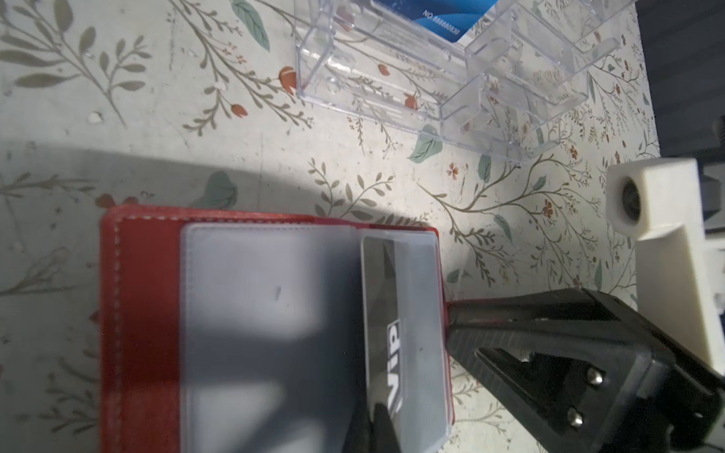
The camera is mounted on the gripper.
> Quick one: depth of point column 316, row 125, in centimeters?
16 centimeters.
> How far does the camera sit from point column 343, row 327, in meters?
0.11 meters.
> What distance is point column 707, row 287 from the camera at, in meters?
0.13 meters.
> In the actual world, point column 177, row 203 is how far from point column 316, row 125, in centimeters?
7 centimeters.
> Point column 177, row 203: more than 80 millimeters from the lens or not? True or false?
True.
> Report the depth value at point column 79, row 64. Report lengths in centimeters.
11 centimeters.
